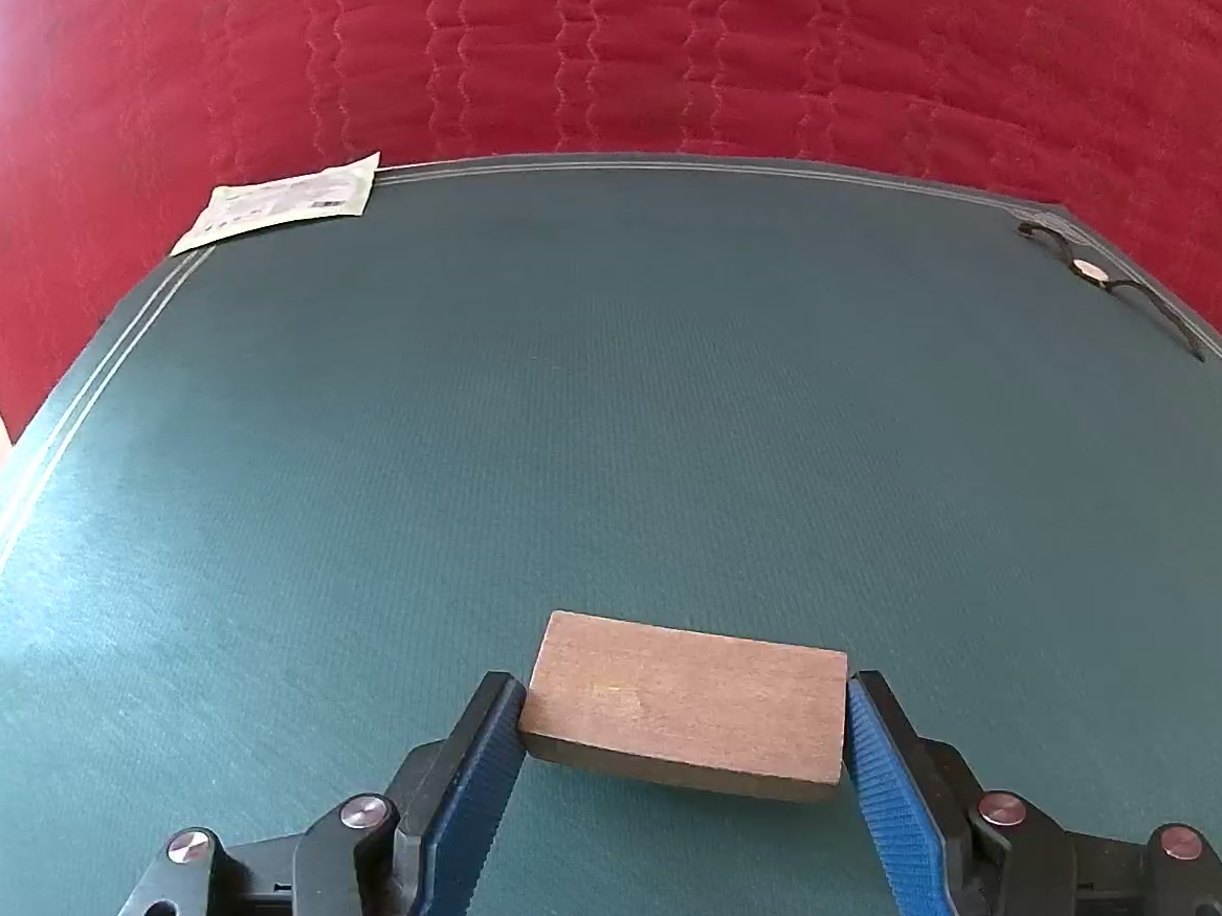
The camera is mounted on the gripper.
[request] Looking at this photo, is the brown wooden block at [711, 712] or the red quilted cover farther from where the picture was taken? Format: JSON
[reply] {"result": "red quilted cover"}
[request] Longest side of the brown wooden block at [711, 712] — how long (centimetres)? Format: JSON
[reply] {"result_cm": 5.8}
